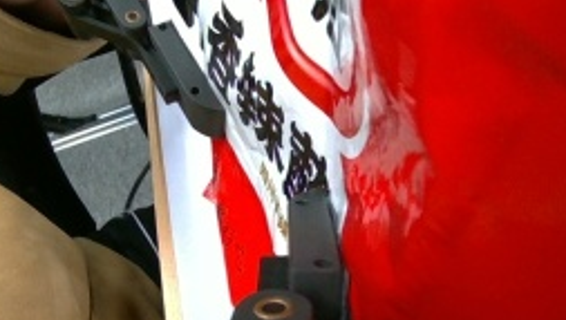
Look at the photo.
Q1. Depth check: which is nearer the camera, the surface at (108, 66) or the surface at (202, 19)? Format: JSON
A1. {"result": "surface at (202, 19)"}

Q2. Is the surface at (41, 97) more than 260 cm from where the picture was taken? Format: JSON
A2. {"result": false}

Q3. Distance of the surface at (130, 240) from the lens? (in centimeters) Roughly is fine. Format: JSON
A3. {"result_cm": 40}

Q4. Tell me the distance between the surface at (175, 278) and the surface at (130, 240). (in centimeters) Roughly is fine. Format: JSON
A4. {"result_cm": 14}

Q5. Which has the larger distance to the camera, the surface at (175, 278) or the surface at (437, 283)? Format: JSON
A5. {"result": "surface at (175, 278)"}

